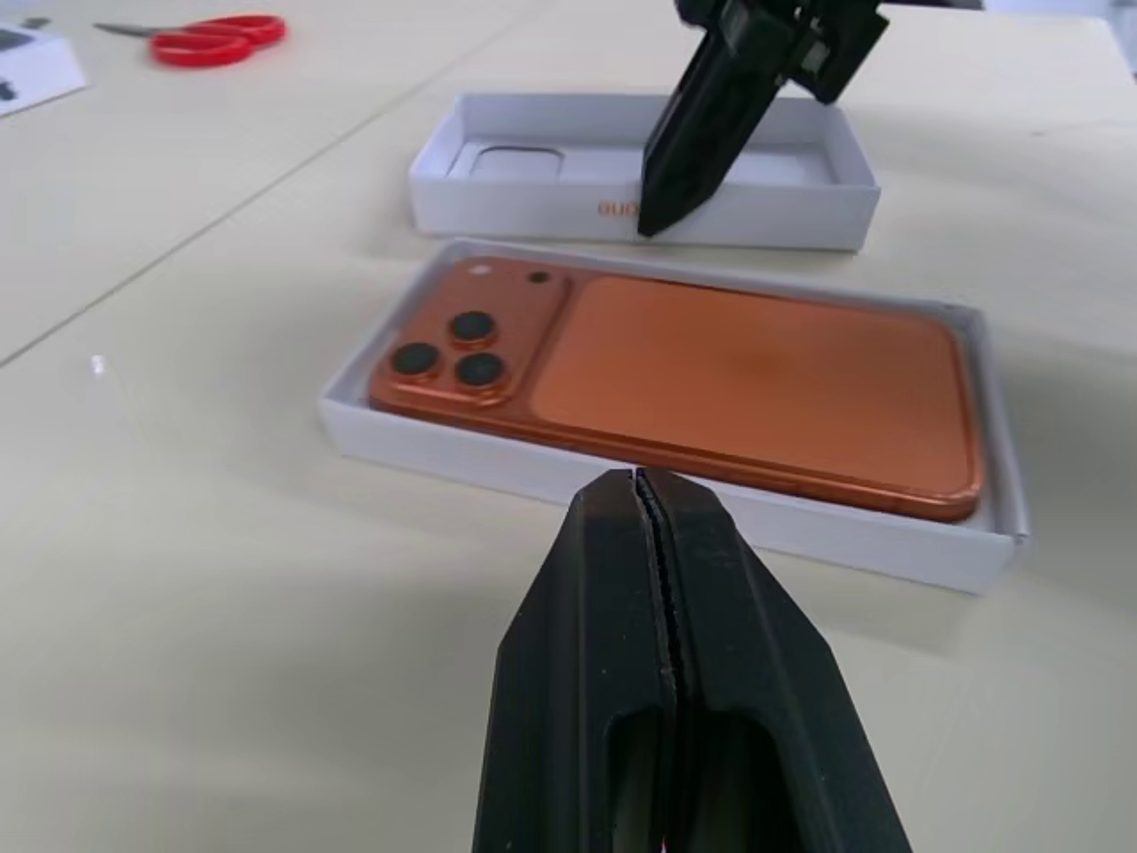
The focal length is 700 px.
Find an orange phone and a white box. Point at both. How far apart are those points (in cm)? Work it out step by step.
Orange phone: at (606, 347), depth ≈ 19.8 cm
White box: at (516, 164), depth ≈ 33.3 cm
Gap across the image ≈ 10.9 cm
Depth gap = 33.3 - 19.8 = 13.5 cm
Straight-line distance = sqrt(gap across the image^2 + depth gap^2) = sqrt(10.9^2 + 13.5^2) = 17.4 cm
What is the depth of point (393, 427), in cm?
18.6
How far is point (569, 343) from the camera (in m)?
0.199
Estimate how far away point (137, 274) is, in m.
0.280
